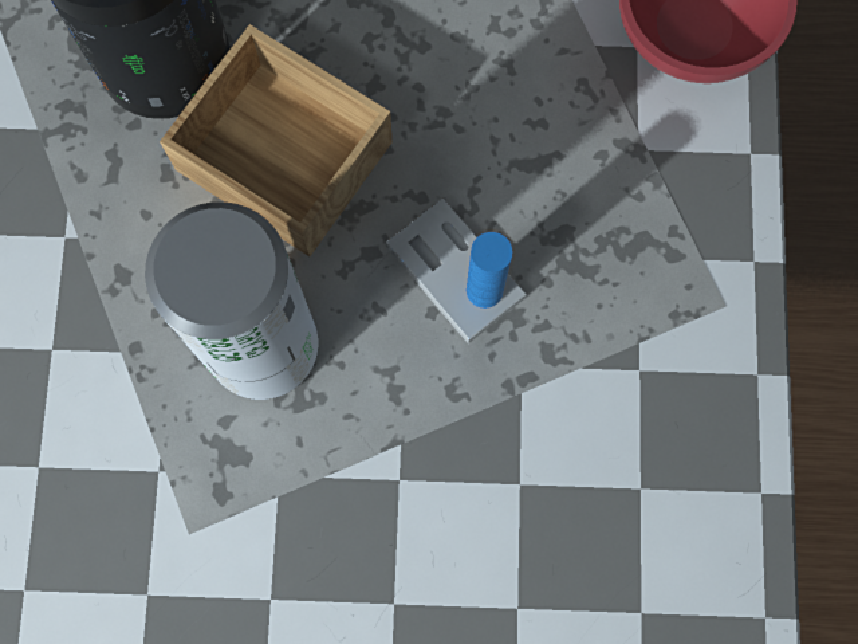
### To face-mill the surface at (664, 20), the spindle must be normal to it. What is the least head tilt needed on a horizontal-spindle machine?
89 degrees

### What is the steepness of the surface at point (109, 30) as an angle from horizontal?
90 degrees

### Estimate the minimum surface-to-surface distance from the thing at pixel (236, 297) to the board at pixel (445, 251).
5 centimetres

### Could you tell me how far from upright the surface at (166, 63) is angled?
0 degrees

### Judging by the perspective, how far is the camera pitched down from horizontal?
76 degrees

